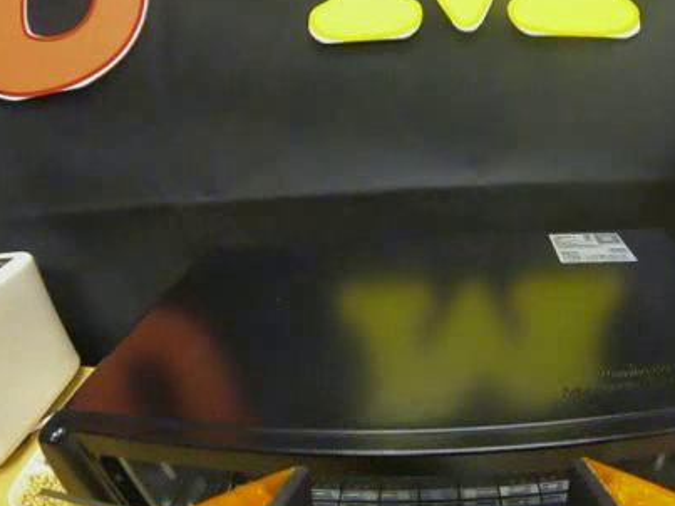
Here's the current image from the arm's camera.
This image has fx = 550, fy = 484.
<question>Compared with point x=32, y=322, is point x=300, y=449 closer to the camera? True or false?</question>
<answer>true</answer>
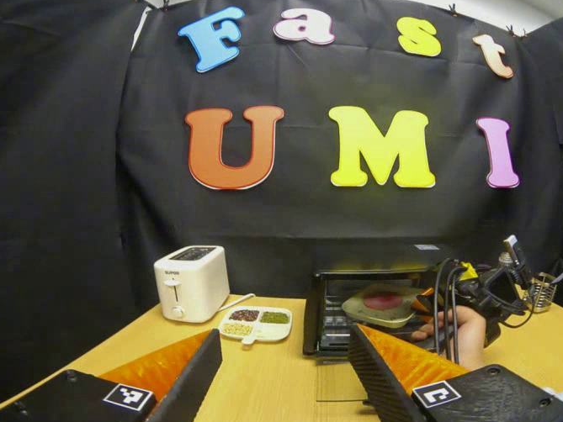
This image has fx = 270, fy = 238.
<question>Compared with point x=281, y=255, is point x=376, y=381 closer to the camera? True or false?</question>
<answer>true</answer>
